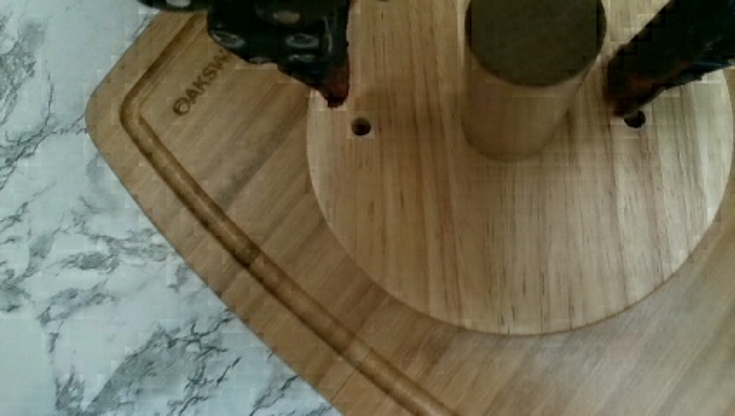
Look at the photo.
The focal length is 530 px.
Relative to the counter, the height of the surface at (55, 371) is 0 inches.
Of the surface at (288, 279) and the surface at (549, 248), the surface at (288, 279) is lower.
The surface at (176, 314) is 0 inches above the counter.
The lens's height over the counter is 9 inches.
